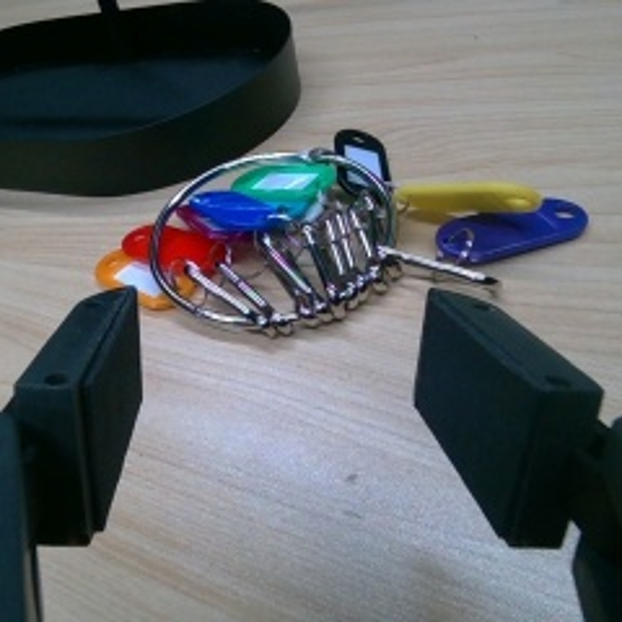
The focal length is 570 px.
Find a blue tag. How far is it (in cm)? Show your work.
Pixel: (480, 239)
Opposite edges: (438, 248), (584, 214)
Span in the image = √((584 − 438)² + (248 − 214)²) = 150 px
Actual span ≈ 4.7 cm
Distance from the camera = focal length × actual span ÷ span in the image = 570 × 4.7 ÷ 150 = 17.9 cm
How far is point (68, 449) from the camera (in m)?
0.071
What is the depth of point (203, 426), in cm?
15.9
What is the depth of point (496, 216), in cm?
18.1
